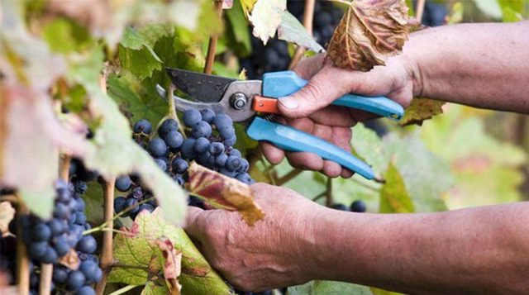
how far away is the grape cluster at column 180, row 154 from the camera in this shot
108.4 centimeters
Camera distance of the blue shear handle at column 349, row 101?
121.0 centimeters
How long would a straight line from the yellowing leaf at column 224, row 192 to the spot at pixel column 216, row 199 be?
1.6 centimeters
How far does the camera sit from the spot at pixel column 216, row 199?
98.6 centimeters
The pruning shears — depth?
116.3 centimeters
